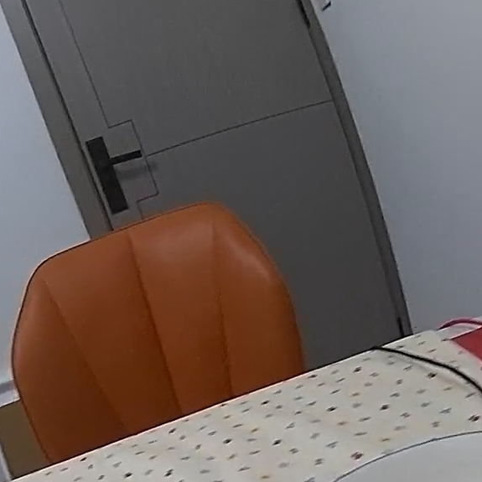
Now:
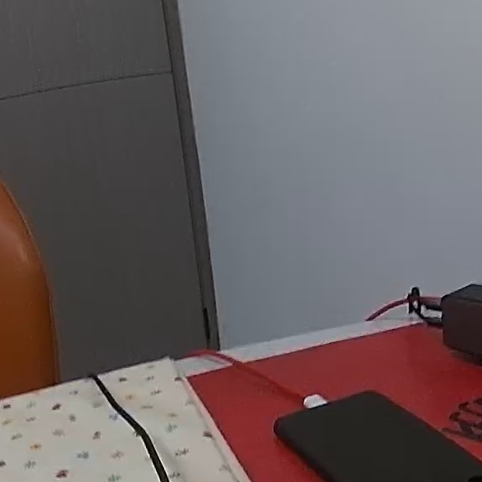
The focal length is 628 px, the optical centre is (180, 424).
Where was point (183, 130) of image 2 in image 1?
[353, 153]
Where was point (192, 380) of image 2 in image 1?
[456, 340]
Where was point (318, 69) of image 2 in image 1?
[472, 82]
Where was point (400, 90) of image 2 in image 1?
out of view
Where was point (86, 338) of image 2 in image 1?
hidden
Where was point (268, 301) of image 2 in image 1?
[459, 301]
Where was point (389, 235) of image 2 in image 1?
out of view
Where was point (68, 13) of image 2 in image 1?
[227, 58]
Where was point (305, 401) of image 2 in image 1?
out of view
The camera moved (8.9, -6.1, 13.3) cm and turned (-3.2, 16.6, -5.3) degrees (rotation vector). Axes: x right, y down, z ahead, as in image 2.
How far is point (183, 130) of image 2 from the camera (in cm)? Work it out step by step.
Match in image 1: (353, 153)
Lens distortion: too large to triangulate
Estimated depth ≈ 169.6 cm
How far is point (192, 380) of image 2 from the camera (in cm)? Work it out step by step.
Match in image 1: (456, 340)
Lens distortion: too large to triangulate
Estimated depth ≈ 44.8 cm
